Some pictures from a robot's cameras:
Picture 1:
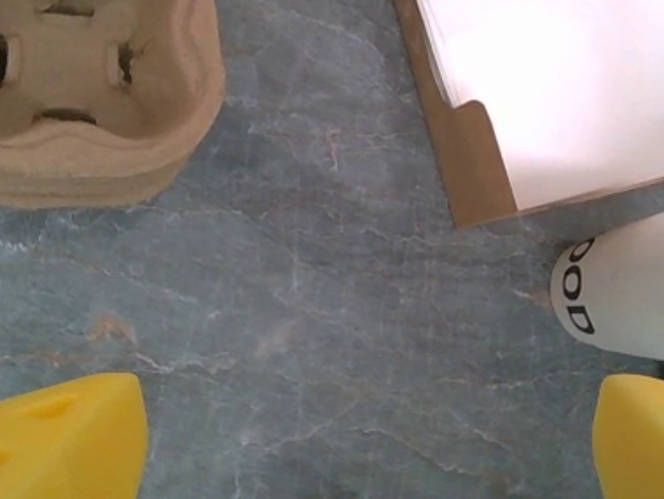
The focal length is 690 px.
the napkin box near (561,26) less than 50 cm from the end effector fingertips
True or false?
True.

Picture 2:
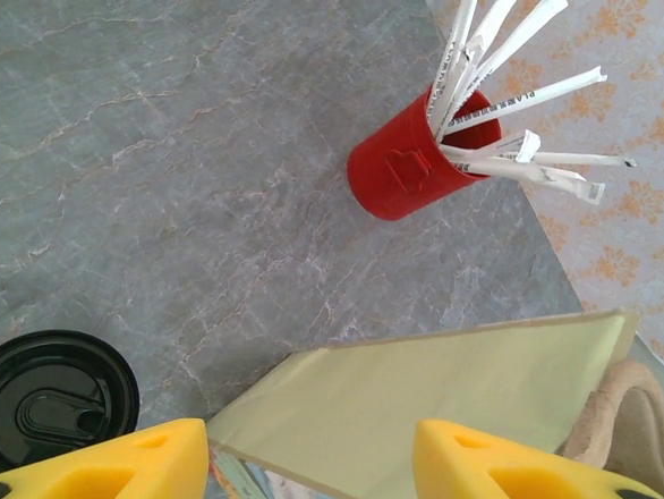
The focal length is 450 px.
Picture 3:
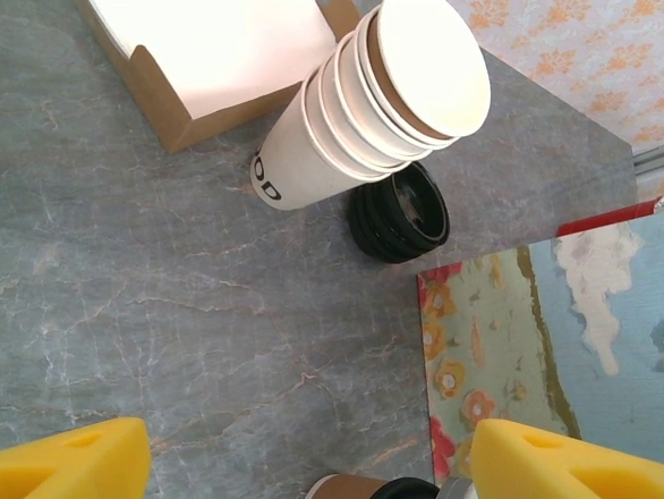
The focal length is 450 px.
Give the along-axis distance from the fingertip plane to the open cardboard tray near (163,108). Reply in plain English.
That'd be 26.5 cm.

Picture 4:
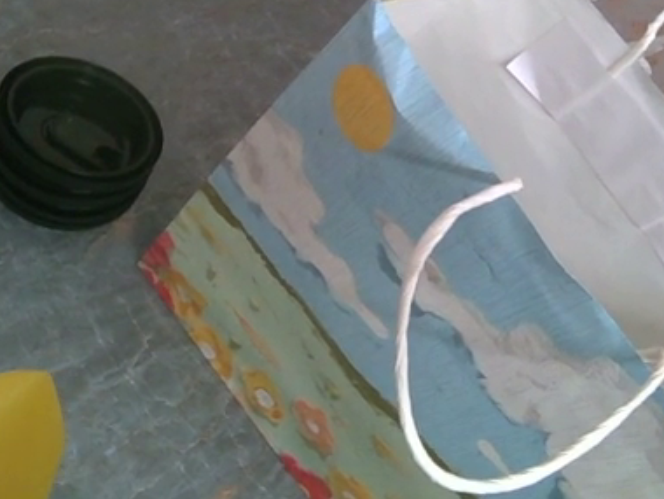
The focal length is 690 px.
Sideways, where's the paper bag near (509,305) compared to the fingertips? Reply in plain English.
My estimate is 4.6 cm to the right.

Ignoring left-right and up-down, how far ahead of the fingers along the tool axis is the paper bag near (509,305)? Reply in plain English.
Approximately 11.4 cm.

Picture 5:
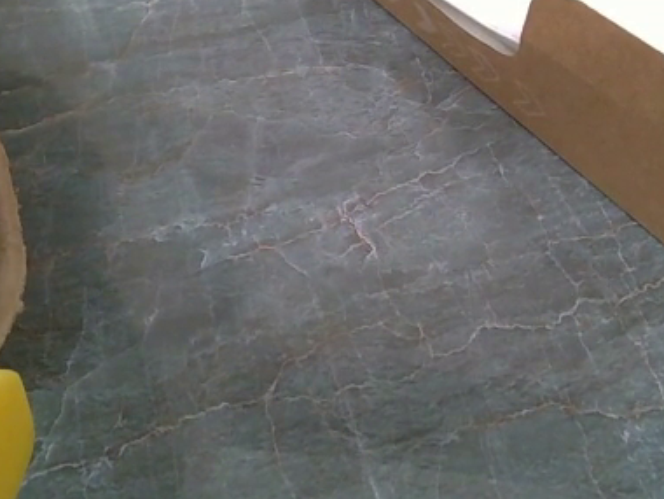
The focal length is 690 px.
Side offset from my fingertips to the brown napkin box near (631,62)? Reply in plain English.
That's 6.2 cm to the right.

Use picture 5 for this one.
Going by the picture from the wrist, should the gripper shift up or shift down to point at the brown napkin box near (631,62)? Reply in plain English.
That's a move up.

